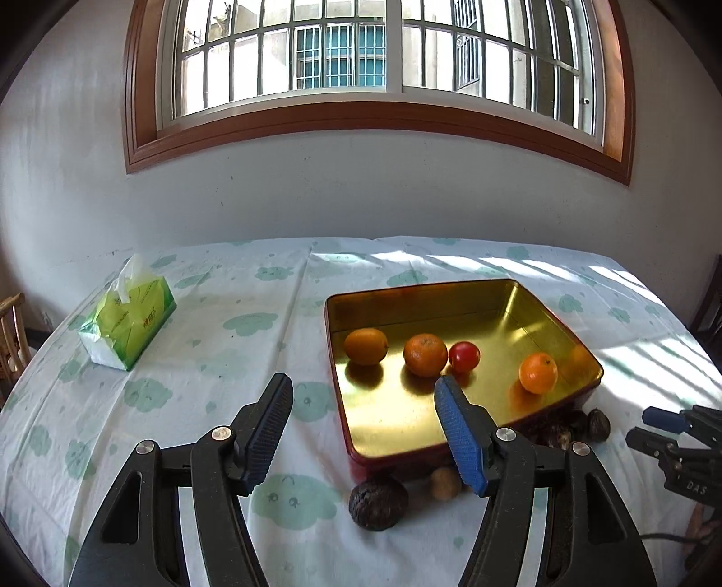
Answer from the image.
direction to move the cherry tomato seen at [464, 357] to reach the green tissue pack, left or right: left
If the robot picked up the green tissue pack, it would carry it to the orange seen at [366, 347] by moving it to the right in the frame.
